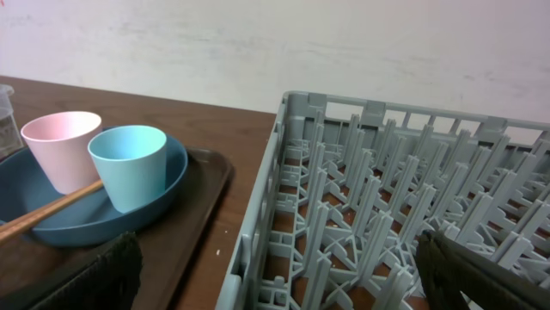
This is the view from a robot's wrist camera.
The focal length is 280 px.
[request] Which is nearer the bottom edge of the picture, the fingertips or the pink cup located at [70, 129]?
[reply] the fingertips
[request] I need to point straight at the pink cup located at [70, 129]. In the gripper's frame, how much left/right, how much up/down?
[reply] 9.9 in left, 1.7 in down
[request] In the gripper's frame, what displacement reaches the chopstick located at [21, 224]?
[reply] 8.2 in left, 3.0 in down, 4.3 in forward
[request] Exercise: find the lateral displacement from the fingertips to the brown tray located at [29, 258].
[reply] 9.2 in left
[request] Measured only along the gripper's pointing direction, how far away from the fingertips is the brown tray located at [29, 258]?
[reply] 4.9 in
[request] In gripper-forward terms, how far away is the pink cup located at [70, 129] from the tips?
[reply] 9.8 in
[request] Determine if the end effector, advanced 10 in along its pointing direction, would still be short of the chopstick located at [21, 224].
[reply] nope
